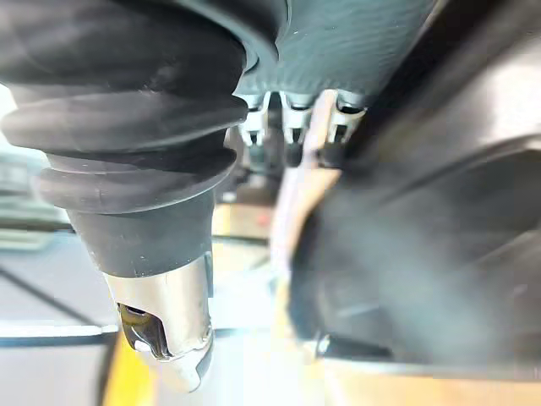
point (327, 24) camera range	0.07 metres.
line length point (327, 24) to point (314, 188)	0.13 metres.
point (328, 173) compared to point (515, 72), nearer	Point (515, 72).
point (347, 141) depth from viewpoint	0.14 metres.
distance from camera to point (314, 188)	0.19 metres.
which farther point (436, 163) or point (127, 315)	Point (436, 163).
